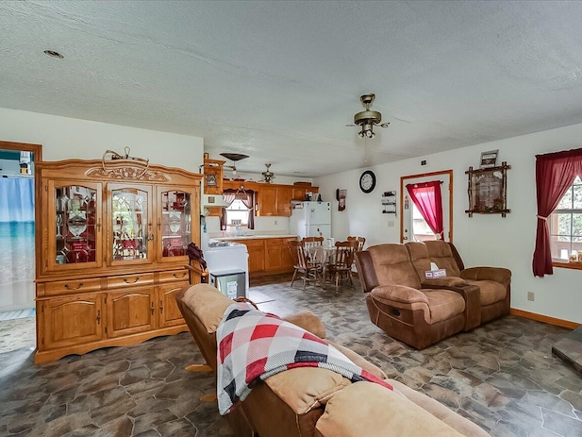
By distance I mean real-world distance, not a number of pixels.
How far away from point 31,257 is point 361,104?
5316mm

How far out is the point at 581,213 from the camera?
3654mm

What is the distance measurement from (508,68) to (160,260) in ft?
12.3

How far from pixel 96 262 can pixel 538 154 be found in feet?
18.4

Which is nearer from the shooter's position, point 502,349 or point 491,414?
point 491,414

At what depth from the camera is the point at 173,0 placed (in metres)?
1.46

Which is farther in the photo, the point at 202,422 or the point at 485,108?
the point at 485,108

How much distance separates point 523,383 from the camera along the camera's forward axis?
2464 mm

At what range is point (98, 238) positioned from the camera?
3.06 metres

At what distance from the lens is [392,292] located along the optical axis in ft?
10.7

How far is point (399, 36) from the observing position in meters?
1.77

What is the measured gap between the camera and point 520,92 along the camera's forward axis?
2.63m

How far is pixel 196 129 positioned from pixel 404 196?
13.4 ft

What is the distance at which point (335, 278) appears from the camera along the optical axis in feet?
19.2

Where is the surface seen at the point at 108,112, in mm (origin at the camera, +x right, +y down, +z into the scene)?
(-1907, -1107, 2993)

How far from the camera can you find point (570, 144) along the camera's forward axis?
365 cm

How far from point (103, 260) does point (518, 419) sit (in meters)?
3.87

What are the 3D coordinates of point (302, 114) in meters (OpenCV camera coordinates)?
(0.12, -1.13, 3.14)

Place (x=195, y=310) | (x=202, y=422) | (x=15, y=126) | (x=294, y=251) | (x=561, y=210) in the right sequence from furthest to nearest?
1. (x=294, y=251)
2. (x=561, y=210)
3. (x=15, y=126)
4. (x=202, y=422)
5. (x=195, y=310)

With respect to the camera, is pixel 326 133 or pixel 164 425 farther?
pixel 326 133

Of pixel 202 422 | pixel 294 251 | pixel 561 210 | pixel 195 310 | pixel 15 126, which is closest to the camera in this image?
pixel 195 310

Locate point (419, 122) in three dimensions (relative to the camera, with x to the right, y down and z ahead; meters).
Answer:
(1.51, -1.13, 3.42)

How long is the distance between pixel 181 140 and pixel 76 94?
136 cm
